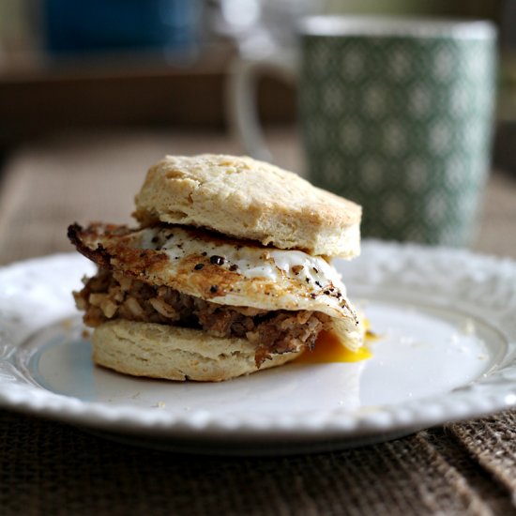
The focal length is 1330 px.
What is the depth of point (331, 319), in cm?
41.1
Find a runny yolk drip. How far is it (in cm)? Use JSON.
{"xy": [332, 351], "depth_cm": 42.1}
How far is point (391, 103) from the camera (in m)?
0.61
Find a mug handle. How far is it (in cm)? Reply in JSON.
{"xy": [248, 98], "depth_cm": 72.0}
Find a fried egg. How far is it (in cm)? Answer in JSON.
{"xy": [224, 269], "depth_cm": 39.5}
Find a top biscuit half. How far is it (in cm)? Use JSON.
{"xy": [249, 204], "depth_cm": 39.5}
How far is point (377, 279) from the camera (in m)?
0.51
